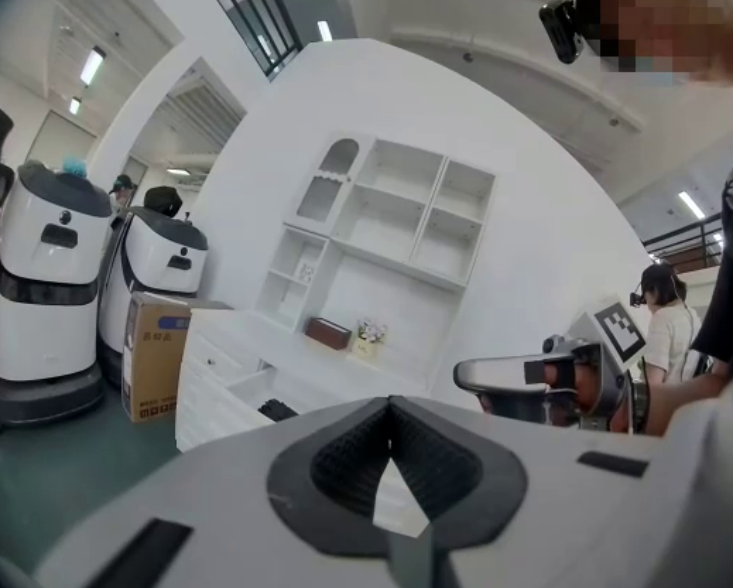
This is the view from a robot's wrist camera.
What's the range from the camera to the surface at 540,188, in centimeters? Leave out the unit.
108.5
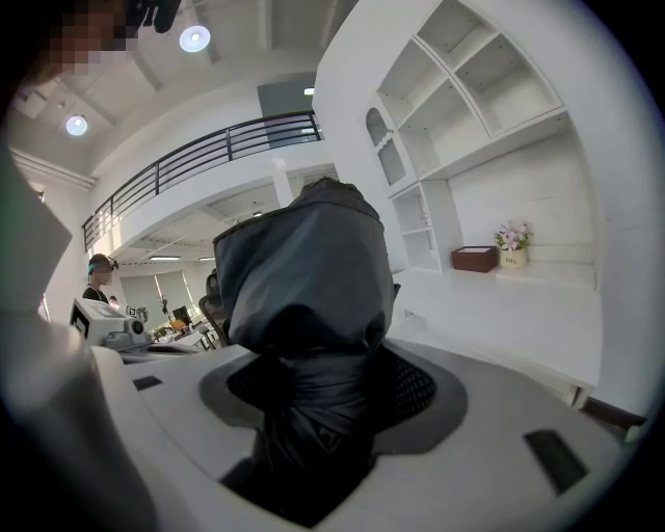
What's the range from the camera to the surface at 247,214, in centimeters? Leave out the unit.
344.6
